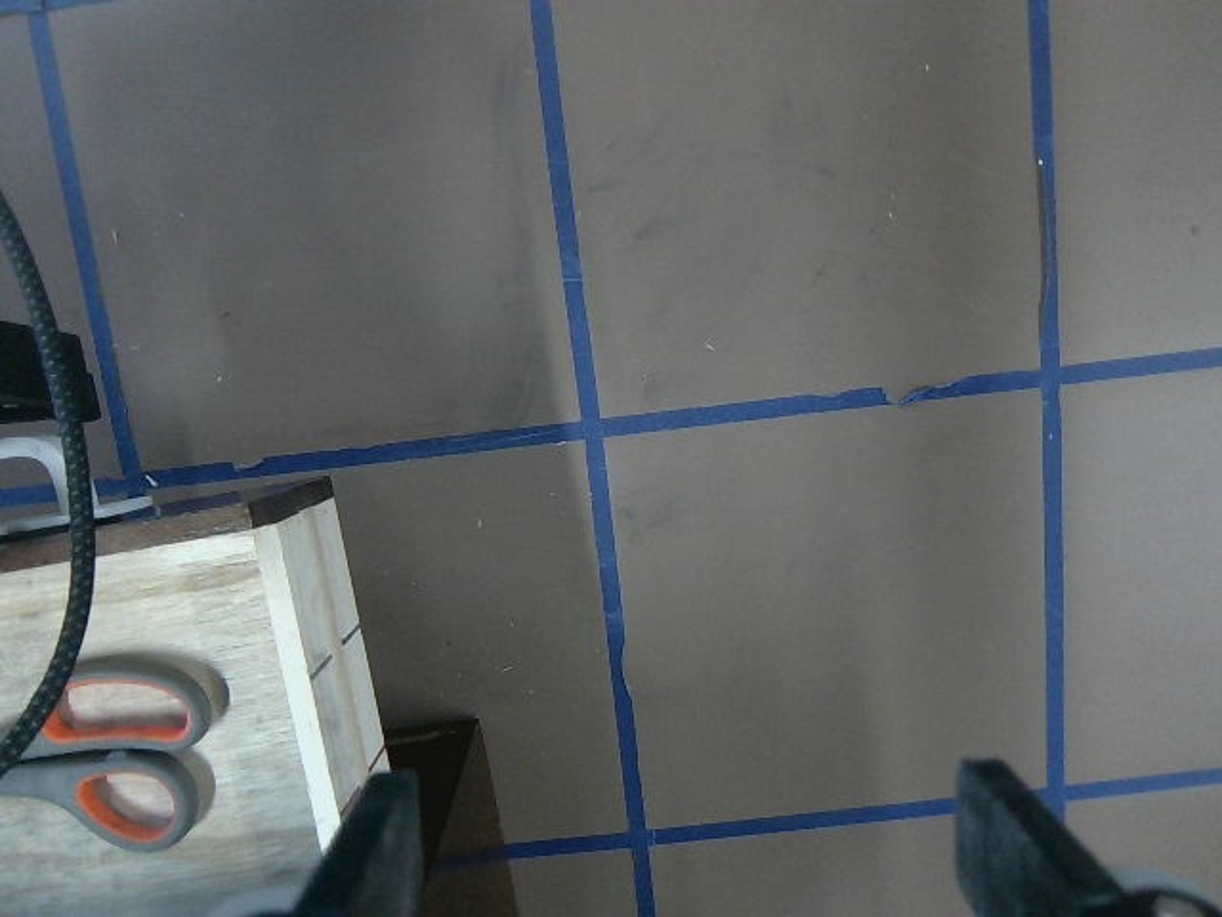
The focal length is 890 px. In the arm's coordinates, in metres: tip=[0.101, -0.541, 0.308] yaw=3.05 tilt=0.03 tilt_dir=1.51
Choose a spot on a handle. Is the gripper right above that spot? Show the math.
Handle: pixel (134, 797)
Going straight down, the gripper lands at: (642, 495)
Error right in the picture: about -0.215 m
Error up in the picture: about -0.102 m
Picture right, in the arm's axes = (cos(yaw), sin(yaw)) = (cos(3.05), sin(3.05)) = (-0.996, 0.091)
Picture up, in the arm's axes = (-sin(yaw), cos(yaw)) = (-0.091, -0.996)
Move = error right * picture right + error up * picture up = -0.215 * (-0.996, 0.091) + (-0.102) * (-0.091, -0.996) = (0.223, 0.082) m
Goal = tip + move = (0.101, -0.541) + (0.223, 0.082) = (0.324, -0.459) m
Length of the move = sqrt(0.223^2 + 0.082^2) = 0.238 m
Lined up (within 0.02 m)? 0.238 >= 0.02, so no
